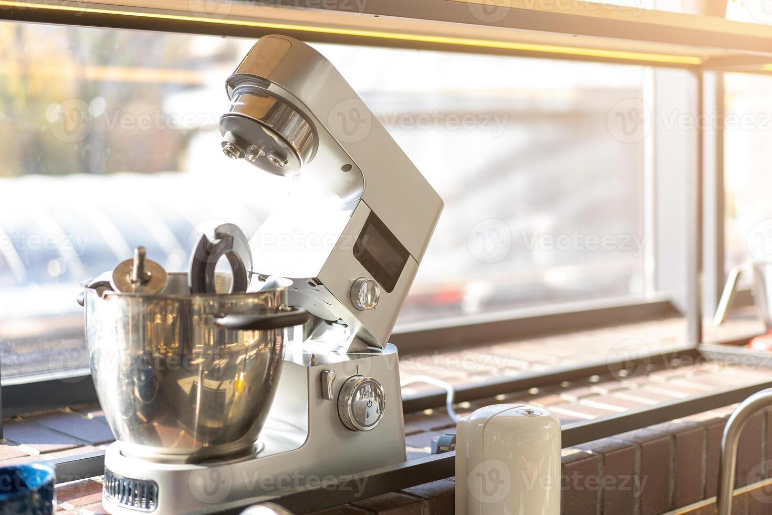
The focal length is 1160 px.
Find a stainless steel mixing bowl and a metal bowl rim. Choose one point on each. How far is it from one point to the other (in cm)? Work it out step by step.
Stainless steel mixing bowl: pixel (186, 366), depth ≈ 129.8 cm
Metal bowl rim: pixel (198, 295), depth ≈ 128.9 cm
Offset across the image ≈ 8.1 cm
Depth offset = 129.8 - 128.9 = 0.9 cm
Straight-line distance = sqrt(offset across the image^2 + depth offset^2) = sqrt(8.1^2 + 0.9^2) = 8.1 cm
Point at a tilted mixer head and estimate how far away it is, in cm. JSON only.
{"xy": [341, 193], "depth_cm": 152.8}
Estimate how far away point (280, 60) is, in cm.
142.3
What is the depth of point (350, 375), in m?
1.471
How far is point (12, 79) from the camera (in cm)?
202.4
